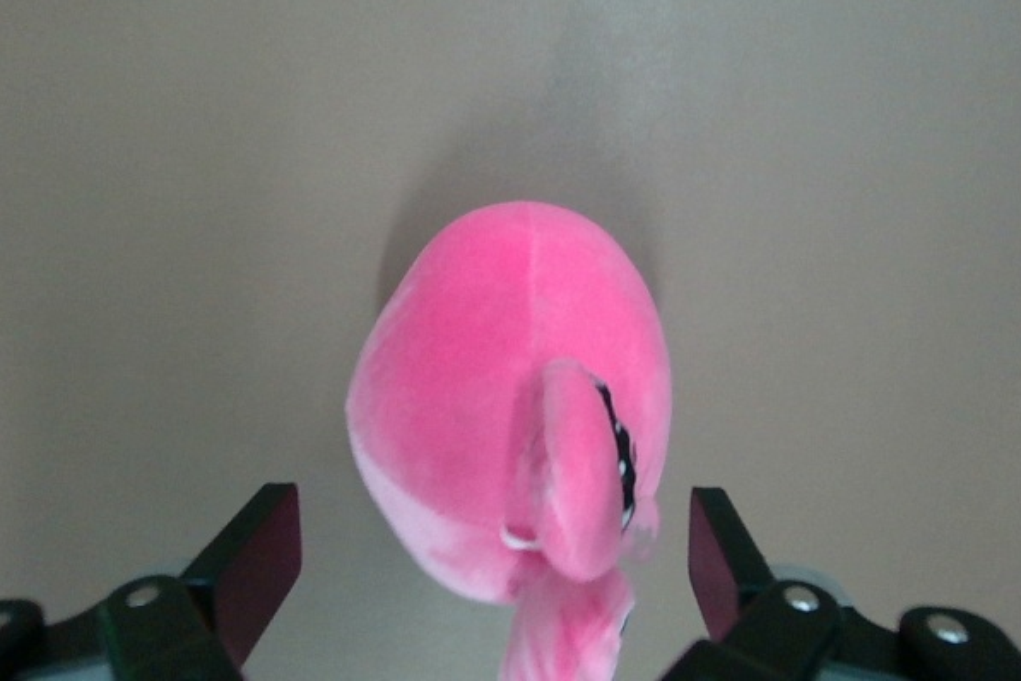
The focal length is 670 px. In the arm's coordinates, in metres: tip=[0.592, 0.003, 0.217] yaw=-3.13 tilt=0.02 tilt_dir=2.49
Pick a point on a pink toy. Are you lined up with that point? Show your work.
Pink toy: pixel (508, 399)
Where the gripper would land: (505, 446)
Gap right in the picture ~ 0.001 m
Gap up in the picture ~ 0.015 m
Picture right, in the arm's axes = (cos(yaw), sin(yaw)) = (cos(-3.13), sin(-3.13)) = (-1.000, -0.012)
Picture up, in the arm's axes = (-sin(yaw), cos(yaw)) = (0.012, -1.000)
Move = gap right * picture right + gap up * picture up = 0.001 * (-1.000, -0.012) + 0.015 * (0.012, -1.000) = (-0.001, -0.015) m
Goal = tip + move = (0.592, 0.003) + (-0.001, -0.015) = (0.591, -0.012) m
Length of the move = sqrt((-0.001)**2 + (-0.015)**2) = 0.015 m
Lined up (within 0.02 m)? 0.015 < 0.02, so yes
